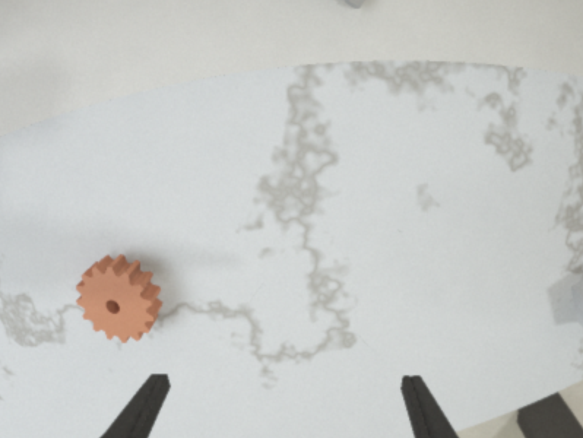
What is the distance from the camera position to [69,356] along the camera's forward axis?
0.783ft

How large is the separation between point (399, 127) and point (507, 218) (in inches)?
3.48

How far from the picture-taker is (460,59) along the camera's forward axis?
0.562ft

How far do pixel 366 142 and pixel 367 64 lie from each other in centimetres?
4.1

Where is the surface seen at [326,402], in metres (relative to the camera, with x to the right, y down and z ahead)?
(0.025, 0.132, 0.245)

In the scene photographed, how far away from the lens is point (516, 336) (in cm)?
22.6

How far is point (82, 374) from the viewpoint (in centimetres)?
24.4

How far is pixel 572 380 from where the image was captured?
242 millimetres

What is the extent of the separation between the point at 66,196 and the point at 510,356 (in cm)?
32.7

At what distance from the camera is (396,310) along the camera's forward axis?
0.219 metres

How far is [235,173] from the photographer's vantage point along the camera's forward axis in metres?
0.194

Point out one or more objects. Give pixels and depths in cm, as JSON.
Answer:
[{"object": "gear", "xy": [123, 289], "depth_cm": 19.7}]

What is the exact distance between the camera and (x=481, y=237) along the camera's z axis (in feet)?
0.665

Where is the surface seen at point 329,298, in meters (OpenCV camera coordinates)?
(0.023, 0.047, 0.217)
